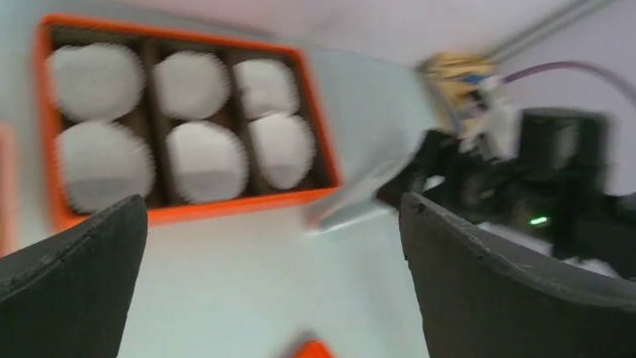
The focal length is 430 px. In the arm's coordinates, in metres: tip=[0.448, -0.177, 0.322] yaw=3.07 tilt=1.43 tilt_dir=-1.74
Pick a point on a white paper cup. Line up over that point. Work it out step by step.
White paper cup: pixel (104, 155)
Going straight down, the gripper lands at: (76, 318)
Gap right in the image ≈ -0.009 m, ignoring height (the point only appears right of the landing spot because of the viewpoint)
Gap up in the image ≈ 0.145 m
Image right, in the arm's axes = (cos(yaw), sin(yaw)) = (cos(3.07), sin(3.07)) = (-0.997, 0.072)
Image up, in the arm's axes = (-sin(yaw), cos(yaw)) = (-0.072, -0.997)
Move = gap right × image right + gap up × image up = -0.009 × (-0.997, 0.072) + 0.145 × (-0.072, -0.997) = (-0.001, -0.145) m
New position = tip + move = (0.448, -0.177) + (-0.001, -0.145) = (0.447, -0.322) m
Length of the move = √((-0.001)² + (-0.145)²) = 0.145 m
Lined up before the move (within 0.02 m)? 0.145 ≥ 0.02, so no
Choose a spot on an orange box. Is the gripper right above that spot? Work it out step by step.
Orange box: pixel (63, 30)
Going straight down, the gripper lands at: (76, 318)
Gap right in the image ≈ -0.076 m
Gap up in the image ≈ 0.250 m
Image right, in the arm's axes = (cos(yaw), sin(yaw)) = (cos(3.07), sin(3.07)) = (-0.997, 0.072)
Image up, in the arm's axes = (-sin(yaw), cos(yaw)) = (-0.072, -0.997)
Move = gap right × image right + gap up × image up = -0.076 × (-0.997, 0.072) + 0.250 × (-0.072, -0.997) = (0.058, -0.255) m
New position = tip + move = (0.448, -0.177) + (0.058, -0.255) = (0.506, -0.432) m
Length of the move = √(0.058² + (-0.255)²) = 0.262 m
Lined up (within 0.02 m)? 0.262 ≥ 0.02, so no
